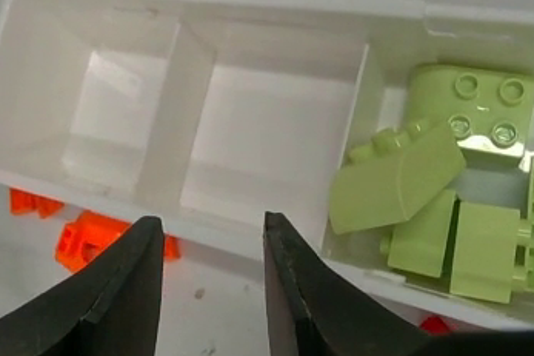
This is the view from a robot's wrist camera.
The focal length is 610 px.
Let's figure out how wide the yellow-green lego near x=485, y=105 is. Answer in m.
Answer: about 0.030 m
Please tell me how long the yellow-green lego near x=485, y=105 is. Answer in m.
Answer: about 0.044 m
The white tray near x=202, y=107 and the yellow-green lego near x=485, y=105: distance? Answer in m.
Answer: about 0.132 m
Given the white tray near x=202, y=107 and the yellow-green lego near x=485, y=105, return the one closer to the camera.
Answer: the yellow-green lego
